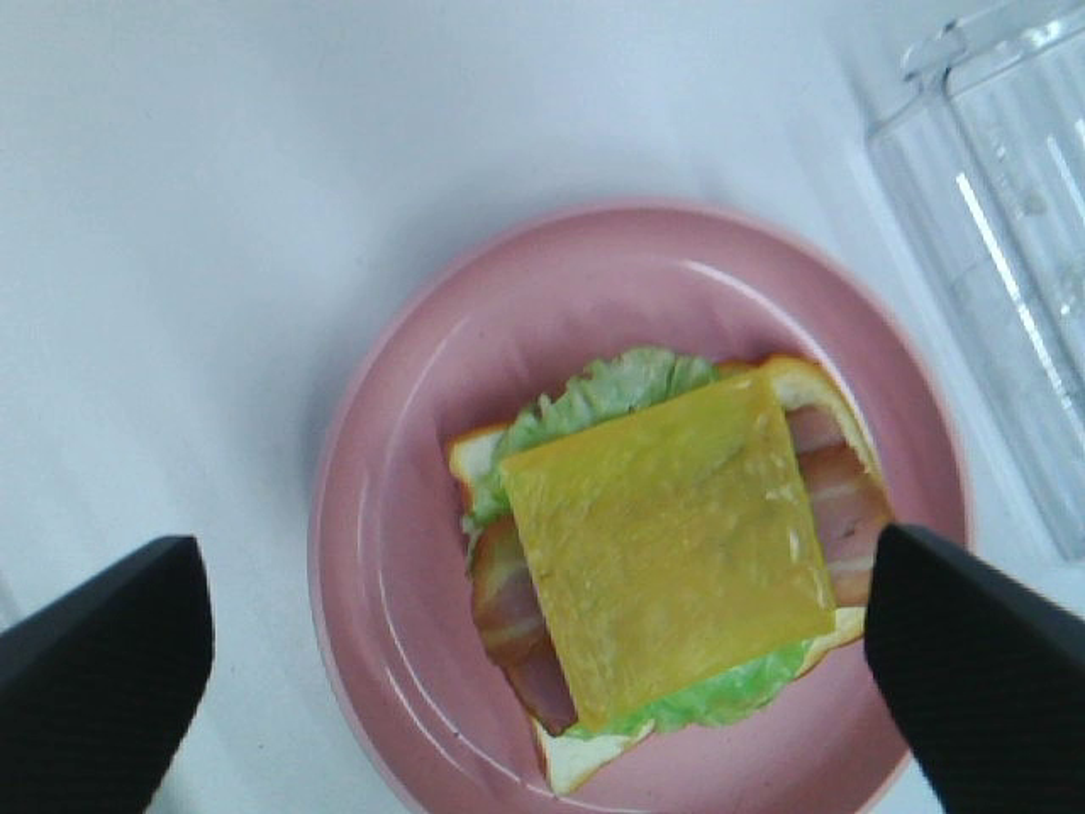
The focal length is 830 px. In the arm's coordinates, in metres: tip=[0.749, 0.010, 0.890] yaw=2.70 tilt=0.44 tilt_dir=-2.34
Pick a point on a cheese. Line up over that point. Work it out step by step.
Cheese: at (665, 521)
Spot straight below the gripper: (463, 497)
Offset right in the picture ≈ 0.060 m
Offset up in the picture ≈ -0.006 m
Picture right, in the arm's axes = (cos(yaw), sin(yaw)) = (cos(2.70), sin(2.70)) = (-0.904, 0.427)
Picture up, in the arm's axes = (-sin(yaw), cos(yaw)) = (-0.427, -0.904)
Move = offset right * picture right + offset up * picture up = 0.060 * (-0.904, 0.427) + (-0.006) * (-0.427, -0.904) = (-0.052, 0.031) m
Goal = tip + move = (0.749, 0.010) + (-0.052, 0.031) = (0.697, 0.041) m
Distance to move = sqrt((-0.052)^2 + 0.031^2) = 0.061 m
Lined up before moving (within 0.02 m)? 0.061 >= 0.02, so no
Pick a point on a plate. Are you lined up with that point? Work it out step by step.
Plate: at (585, 284)
Spot straight below the gripper: (463, 497)
Offset right in the picture ≈ 0.041 m
Offset up in the picture ≈ 0.069 m
Picture right, in the arm's axes = (cos(yaw), sin(yaw)) = (cos(2.70), sin(2.70)) = (-0.904, 0.427)
Picture up, in the arm's axes = (-sin(yaw), cos(yaw)) = (-0.427, -0.904)
Move = offset right * picture right + offset up * picture up = 0.041 * (-0.904, 0.427) + 0.069 * (-0.427, -0.904) = (-0.067, -0.045) m
Goal = tip + move = (0.749, 0.010) + (-0.067, -0.045) = (0.682, -0.035) m
Distance to move = sqrt((-0.067)^2 + (-0.045)^2) = 0.081 m
Lined up (within 0.02 m)? 0.081 >= 0.02, so no
